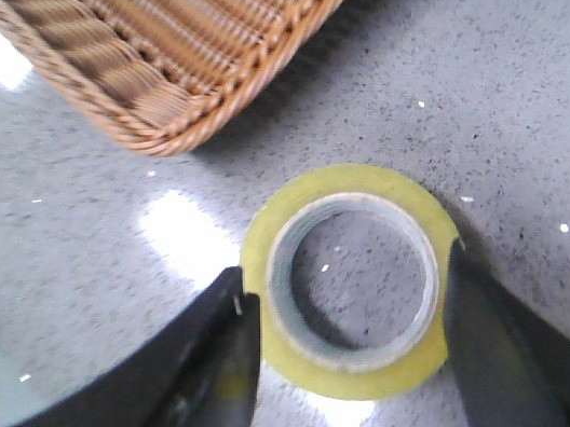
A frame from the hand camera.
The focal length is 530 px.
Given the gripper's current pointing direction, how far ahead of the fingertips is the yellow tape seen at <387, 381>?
About 9.1 cm.
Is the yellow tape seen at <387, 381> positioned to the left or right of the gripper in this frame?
Right.
